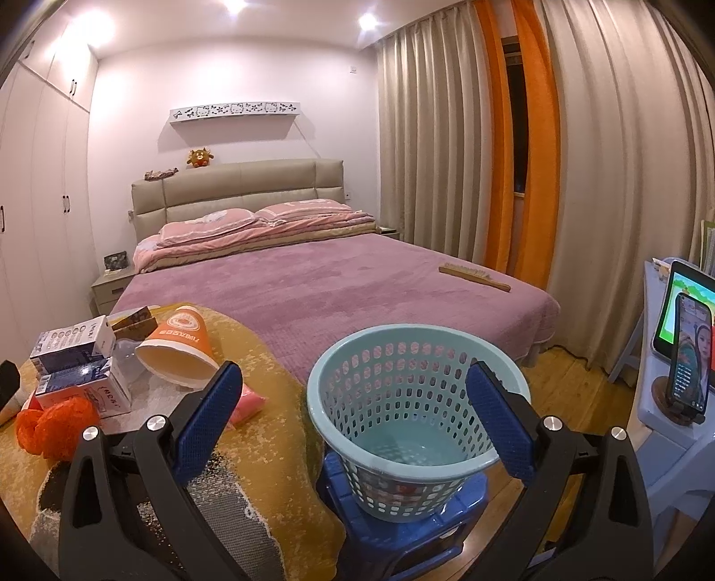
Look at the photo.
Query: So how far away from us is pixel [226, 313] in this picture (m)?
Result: 0.826m from the camera.
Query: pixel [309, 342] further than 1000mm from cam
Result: No.
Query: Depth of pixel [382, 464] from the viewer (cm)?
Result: Close to 20.1cm.
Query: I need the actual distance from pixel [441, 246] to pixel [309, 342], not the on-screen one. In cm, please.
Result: Just about 173.2cm.
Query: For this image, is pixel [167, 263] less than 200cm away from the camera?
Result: Yes.
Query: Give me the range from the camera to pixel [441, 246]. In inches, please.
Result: Pixel [441, 246] sits about 84.2in away.
